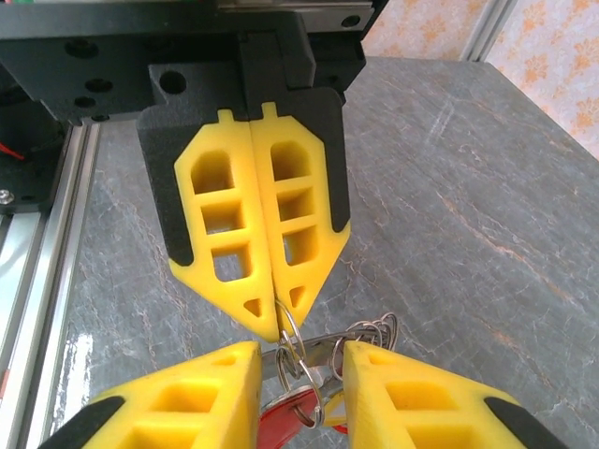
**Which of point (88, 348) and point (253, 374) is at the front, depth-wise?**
point (253, 374)

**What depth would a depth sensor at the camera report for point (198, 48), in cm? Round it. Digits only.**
9

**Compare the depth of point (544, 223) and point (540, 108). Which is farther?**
point (540, 108)

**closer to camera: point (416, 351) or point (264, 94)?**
point (264, 94)

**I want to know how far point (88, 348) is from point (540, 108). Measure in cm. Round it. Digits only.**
77

